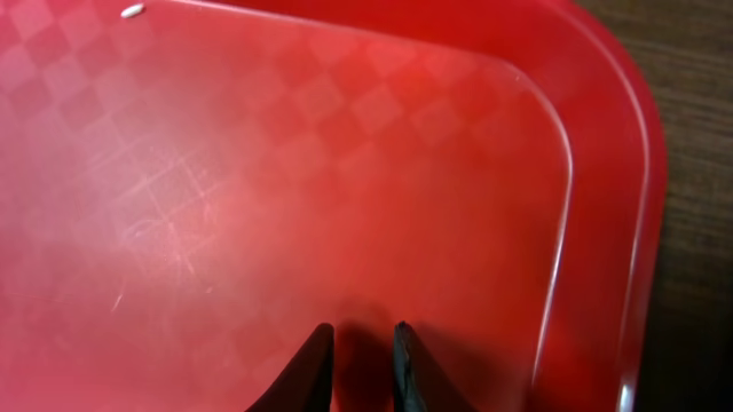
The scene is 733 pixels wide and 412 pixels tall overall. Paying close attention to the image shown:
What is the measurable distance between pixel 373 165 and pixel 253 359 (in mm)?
62

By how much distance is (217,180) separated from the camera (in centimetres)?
10.6

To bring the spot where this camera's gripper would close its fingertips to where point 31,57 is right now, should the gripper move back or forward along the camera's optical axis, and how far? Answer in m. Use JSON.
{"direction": "forward", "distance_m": 0.019}

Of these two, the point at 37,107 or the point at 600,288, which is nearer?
the point at 600,288

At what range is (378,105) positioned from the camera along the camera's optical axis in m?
0.106

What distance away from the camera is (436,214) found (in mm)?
102

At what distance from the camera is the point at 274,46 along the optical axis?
0.110 m

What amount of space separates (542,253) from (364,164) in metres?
0.054

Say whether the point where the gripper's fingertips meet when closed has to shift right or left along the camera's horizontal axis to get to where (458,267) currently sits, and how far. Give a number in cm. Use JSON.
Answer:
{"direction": "right", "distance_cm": 2.6}

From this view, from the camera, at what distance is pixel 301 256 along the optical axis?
103 millimetres

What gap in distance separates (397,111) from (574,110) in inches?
1.86

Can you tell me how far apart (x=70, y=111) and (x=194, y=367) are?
0.278ft

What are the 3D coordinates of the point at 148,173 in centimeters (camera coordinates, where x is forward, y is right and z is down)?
(10.7, -6.2, -0.9)

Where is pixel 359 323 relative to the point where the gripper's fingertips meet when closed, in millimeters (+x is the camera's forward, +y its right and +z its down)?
(5, -1, -3)

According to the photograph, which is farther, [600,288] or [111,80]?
[111,80]

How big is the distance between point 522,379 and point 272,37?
11.8cm

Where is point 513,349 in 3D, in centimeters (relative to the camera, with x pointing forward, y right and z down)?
(9.7, 3.9, 3.8)

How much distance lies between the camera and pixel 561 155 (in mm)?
102

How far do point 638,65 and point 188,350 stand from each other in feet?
0.487

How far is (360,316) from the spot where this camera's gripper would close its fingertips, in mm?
7

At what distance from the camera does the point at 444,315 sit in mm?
99

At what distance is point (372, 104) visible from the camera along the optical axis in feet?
0.349

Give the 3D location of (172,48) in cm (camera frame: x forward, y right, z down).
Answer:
(11.2, -5.8, -4.8)

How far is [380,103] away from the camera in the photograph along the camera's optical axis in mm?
106
